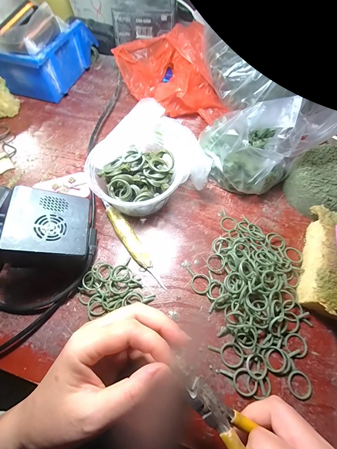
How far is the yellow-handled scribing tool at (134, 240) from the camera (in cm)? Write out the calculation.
Opposite edges: (105, 201), (161, 287)
True span parallel to the image plane ≈ 12.9 cm
Apparent span = √((161 − 105)² + (287 − 201)²) = 103 px
Focal length ≈ 220 px
Depth = focal length × true span / apparent span = 220 × 12.9 / 103 = 27.6 cm
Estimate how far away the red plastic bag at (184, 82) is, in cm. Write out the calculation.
Opposite edges: (175, 24), (212, 123)
True span parallel to the image plane ≈ 18.5 cm
Apparent span = √((212 − 175)² + (123 − 24)²) = 106 px
Depth = focal length × true span / apparent span = 220 × 18.5 / 106 = 38.4 cm
